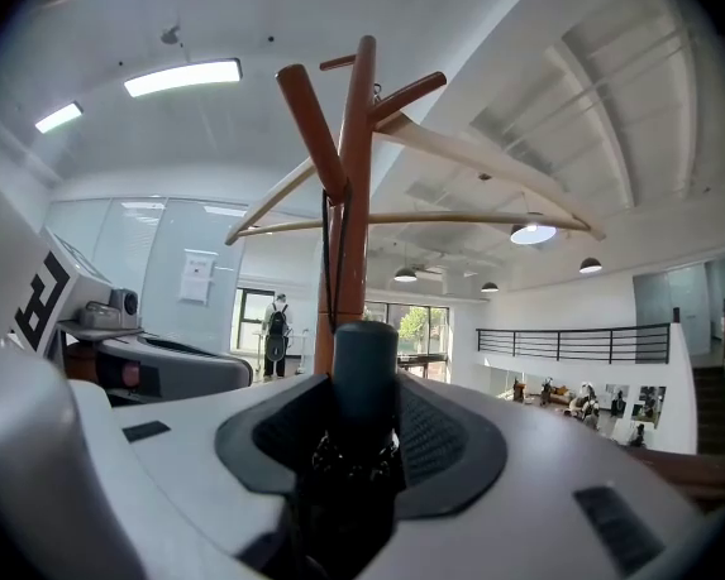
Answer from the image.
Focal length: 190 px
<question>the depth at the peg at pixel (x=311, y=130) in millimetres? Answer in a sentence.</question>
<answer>The estimated depth of the peg at pixel (x=311, y=130) from the camera is 89 mm.</answer>
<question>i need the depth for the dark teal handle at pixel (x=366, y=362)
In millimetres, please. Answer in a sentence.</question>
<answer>Judging by eye, the dark teal handle at pixel (x=366, y=362) is 92 mm from the camera.</answer>
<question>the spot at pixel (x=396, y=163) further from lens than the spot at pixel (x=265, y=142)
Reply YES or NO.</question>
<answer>NO.</answer>
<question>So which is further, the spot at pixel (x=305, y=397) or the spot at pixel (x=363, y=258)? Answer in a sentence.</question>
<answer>Checking the spot at pixel (x=305, y=397) against the spot at pixel (x=363, y=258), the farther from the camera turns out to be the spot at pixel (x=363, y=258).</answer>
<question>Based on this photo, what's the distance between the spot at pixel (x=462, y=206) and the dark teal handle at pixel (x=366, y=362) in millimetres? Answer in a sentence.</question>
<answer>The vector from the spot at pixel (x=462, y=206) to the dark teal handle at pixel (x=366, y=362) has a length of 3937 mm.</answer>
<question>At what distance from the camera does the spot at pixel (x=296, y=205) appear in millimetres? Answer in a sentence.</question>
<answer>From the lens, the spot at pixel (x=296, y=205) is about 2144 mm away.</answer>
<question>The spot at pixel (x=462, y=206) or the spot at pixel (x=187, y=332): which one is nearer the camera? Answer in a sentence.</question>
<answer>In the comparison between the spot at pixel (x=462, y=206) and the spot at pixel (x=187, y=332), the closer to the camera is the spot at pixel (x=187, y=332).</answer>
